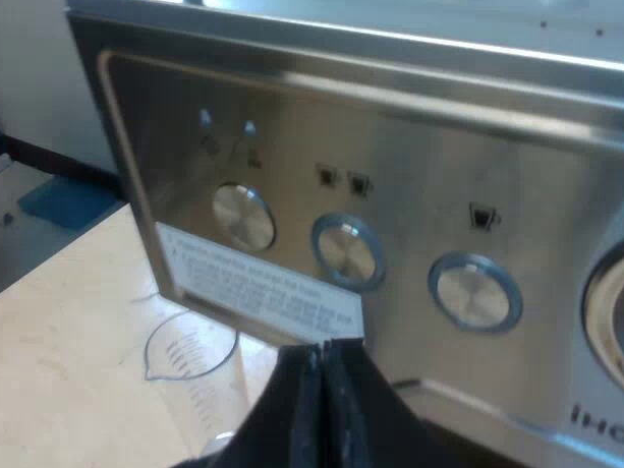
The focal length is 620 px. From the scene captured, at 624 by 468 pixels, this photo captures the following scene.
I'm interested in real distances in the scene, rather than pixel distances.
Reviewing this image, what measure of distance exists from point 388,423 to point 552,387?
0.062 m

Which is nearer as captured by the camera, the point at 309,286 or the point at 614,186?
the point at 614,186

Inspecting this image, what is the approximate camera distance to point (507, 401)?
14.0 cm

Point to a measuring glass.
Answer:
[190, 346]

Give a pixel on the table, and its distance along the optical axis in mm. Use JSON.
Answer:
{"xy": [68, 326], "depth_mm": 522}

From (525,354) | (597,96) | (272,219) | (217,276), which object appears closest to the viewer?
(597,96)

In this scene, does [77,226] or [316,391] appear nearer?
[316,391]

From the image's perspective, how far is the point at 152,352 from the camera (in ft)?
1.123

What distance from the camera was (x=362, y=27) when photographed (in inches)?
4.50

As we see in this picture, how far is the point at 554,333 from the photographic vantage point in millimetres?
122

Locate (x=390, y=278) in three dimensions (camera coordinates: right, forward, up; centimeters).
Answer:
(1.8, 13.9, -1.0)

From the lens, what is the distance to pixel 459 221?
12.0cm

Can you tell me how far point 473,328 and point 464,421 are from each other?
0.105ft

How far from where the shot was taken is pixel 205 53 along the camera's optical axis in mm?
135

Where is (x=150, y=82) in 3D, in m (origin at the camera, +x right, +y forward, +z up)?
(-0.038, 0.150, 0.036)

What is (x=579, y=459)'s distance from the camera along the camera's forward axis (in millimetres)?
137

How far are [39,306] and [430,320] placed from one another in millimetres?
484

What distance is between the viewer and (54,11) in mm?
1553

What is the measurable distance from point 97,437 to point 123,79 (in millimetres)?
344
